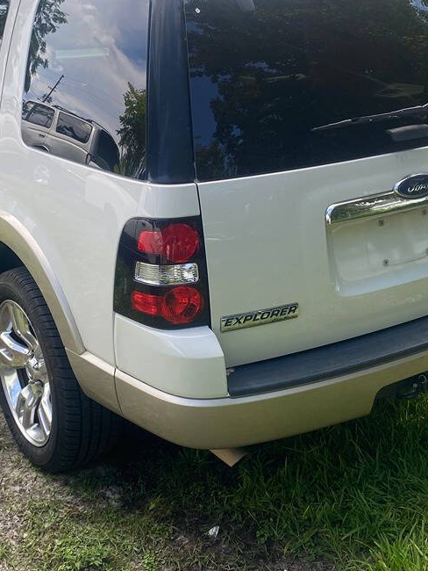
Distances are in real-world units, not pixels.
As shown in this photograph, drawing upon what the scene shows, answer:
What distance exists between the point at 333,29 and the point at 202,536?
168cm

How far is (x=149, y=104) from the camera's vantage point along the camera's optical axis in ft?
7.22

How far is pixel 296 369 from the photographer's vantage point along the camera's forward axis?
7.52ft

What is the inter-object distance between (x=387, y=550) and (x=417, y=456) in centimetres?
50

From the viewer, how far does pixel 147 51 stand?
223 centimetres

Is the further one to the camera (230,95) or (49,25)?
(49,25)

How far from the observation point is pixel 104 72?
2.41 metres

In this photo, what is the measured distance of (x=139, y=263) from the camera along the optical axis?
7.19ft

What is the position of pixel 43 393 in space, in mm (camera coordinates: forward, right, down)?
(3023, -637, 400)

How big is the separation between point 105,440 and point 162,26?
1.44m

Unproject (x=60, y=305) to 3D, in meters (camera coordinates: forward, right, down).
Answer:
(2.57, -0.49, 0.06)

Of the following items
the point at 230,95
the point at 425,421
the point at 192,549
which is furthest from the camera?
the point at 425,421

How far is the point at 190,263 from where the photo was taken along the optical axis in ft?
7.04

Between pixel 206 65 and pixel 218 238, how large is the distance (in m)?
0.48

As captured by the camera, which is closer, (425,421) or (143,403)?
(143,403)

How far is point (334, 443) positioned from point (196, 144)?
143cm

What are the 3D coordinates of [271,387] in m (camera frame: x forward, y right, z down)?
(2.23, 0.16, 0.28)

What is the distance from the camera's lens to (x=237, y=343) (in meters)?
2.25

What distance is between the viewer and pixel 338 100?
2346 millimetres

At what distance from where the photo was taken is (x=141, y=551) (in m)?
2.69

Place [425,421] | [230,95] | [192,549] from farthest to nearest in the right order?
[425,421], [192,549], [230,95]

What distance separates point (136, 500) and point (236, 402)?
0.94 m
